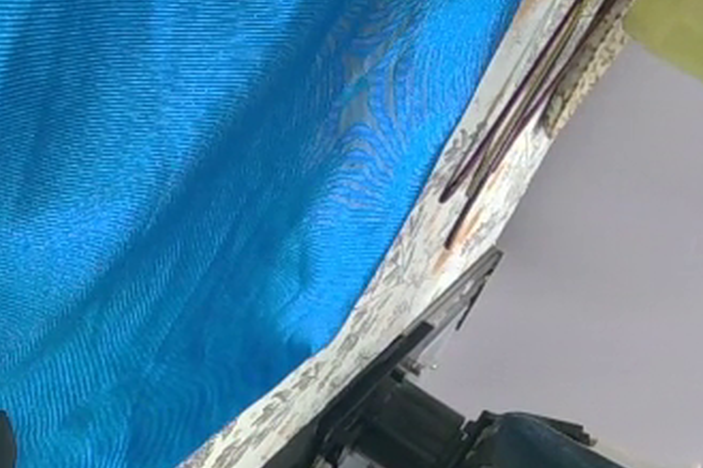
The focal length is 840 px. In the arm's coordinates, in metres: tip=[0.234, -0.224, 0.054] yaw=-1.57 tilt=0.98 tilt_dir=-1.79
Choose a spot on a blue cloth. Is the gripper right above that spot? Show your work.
Blue cloth: at (48, 118)
Where the gripper would land: (91, 329)
Gap right in the image: about 0.003 m
Gap up in the image: about 0.054 m
Image right, in the arm's axes = (cos(yaw), sin(yaw)) = (cos(-1.57), sin(-1.57)) = (0.001, -1.000)
Image up, in the arm's axes = (-sin(yaw), cos(yaw)) = (1.000, 0.001)
Move = gap right * image right + gap up * image up = 0.003 * (0.001, -1.000) + 0.054 * (1.000, 0.001) = (0.054, -0.003) m
Target = tip + move = (0.234, -0.224) + (0.054, -0.003) = (0.288, -0.227) m
Distance to move = sqrt(0.054^2 + (-0.003)^2) = 0.054 m
Lined up (within 0.02 m)? 0.054 >= 0.02, so no
